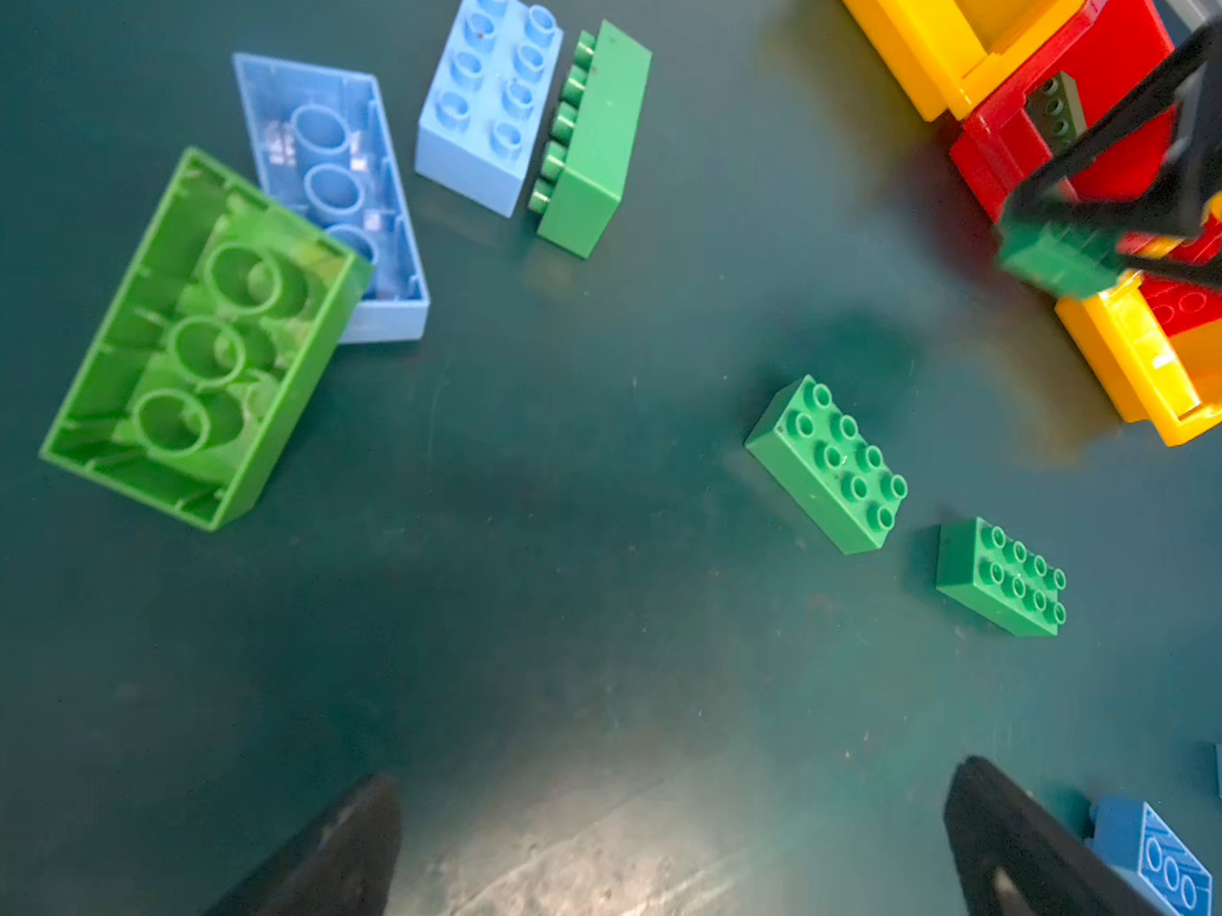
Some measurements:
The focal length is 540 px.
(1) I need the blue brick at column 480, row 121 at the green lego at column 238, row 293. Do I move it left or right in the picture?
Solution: Left
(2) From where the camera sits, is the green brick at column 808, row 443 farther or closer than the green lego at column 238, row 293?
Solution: Farther
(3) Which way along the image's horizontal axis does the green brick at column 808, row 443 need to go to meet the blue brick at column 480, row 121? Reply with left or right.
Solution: Left
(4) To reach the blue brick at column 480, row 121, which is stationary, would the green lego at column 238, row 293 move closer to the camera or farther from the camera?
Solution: Farther
